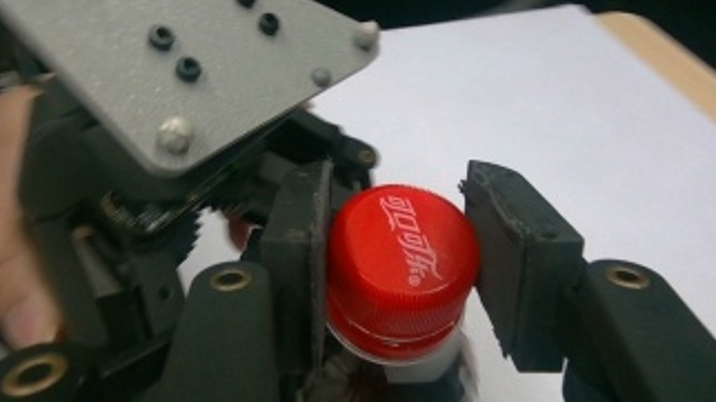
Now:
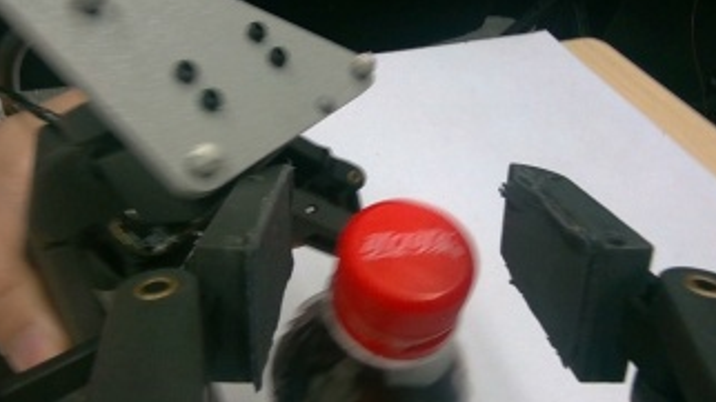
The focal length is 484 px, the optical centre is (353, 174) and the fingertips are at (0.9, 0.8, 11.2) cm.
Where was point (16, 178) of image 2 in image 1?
[10, 150]
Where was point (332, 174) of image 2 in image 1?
[342, 153]
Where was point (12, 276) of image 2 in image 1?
[8, 248]
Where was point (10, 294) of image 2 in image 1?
[6, 266]
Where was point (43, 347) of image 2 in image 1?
[37, 320]
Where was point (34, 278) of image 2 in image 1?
[29, 251]
